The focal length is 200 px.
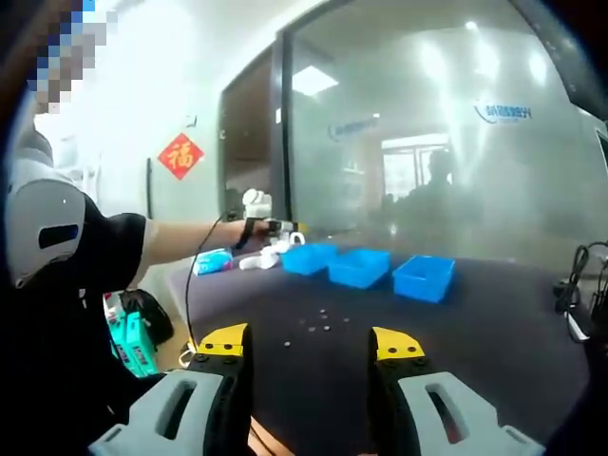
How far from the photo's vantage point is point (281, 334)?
0.984 feet

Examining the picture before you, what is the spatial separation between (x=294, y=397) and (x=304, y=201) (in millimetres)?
956

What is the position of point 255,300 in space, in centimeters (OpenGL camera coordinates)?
(-13.3, -14.9, -42.2)

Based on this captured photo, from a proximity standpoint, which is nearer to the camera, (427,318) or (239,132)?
(427,318)

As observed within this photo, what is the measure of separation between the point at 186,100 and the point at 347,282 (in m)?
2.097

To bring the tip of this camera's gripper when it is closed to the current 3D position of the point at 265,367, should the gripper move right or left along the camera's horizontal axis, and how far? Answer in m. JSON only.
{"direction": "left", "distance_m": 0.077}

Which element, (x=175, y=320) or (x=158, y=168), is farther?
(x=175, y=320)

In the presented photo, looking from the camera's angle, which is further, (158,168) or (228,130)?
(228,130)

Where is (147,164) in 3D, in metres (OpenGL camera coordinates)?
(-1.427, 0.596, -1.205)

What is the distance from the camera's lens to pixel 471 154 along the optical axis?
47.2 cm

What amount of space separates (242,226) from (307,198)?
61.2 centimetres

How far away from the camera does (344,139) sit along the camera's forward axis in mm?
809

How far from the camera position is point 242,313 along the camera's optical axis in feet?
1.216

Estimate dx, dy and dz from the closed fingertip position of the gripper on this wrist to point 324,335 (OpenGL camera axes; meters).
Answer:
(0.005, -0.106, -0.163)

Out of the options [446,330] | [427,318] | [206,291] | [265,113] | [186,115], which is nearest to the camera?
[446,330]

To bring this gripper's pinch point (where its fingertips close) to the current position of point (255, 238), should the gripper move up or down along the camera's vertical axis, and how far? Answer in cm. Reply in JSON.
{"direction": "up", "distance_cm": 4.3}

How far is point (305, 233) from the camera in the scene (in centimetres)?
110.1

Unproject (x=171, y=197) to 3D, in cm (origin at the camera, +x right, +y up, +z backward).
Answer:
(-125.6, 32.7, -142.6)

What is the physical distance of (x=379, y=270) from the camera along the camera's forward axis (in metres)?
0.498

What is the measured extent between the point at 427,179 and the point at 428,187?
31mm

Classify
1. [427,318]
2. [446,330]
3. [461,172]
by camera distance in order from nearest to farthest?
[446,330] → [427,318] → [461,172]

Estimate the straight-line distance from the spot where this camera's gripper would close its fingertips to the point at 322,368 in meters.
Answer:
0.151

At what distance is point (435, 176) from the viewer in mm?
584

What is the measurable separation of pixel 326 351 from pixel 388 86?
866 mm

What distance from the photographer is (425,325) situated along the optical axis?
0.895 ft

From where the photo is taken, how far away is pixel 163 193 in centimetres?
137.2

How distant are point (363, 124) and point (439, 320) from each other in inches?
29.67
